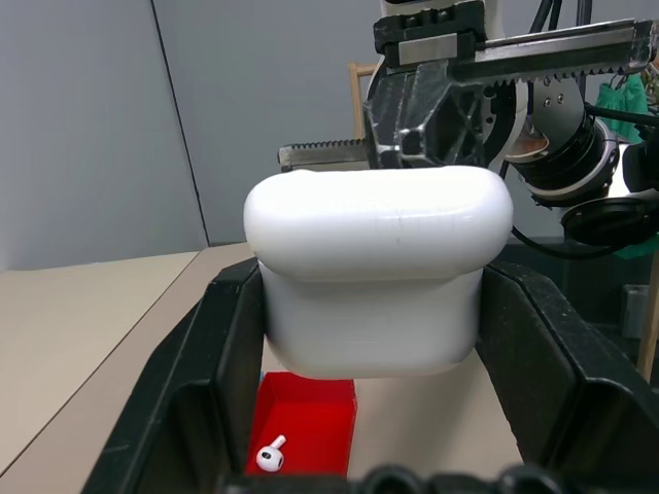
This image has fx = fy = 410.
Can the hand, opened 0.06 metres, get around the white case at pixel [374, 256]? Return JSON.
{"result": true}
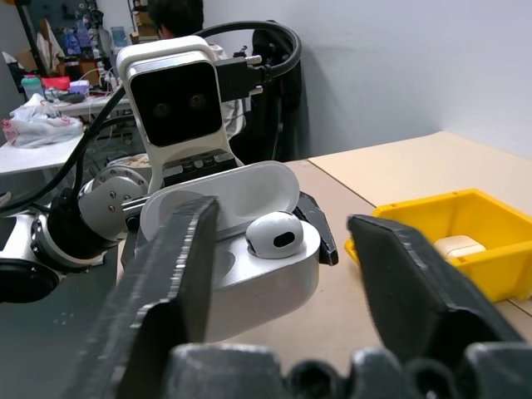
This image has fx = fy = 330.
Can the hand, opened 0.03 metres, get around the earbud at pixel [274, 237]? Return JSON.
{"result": true}
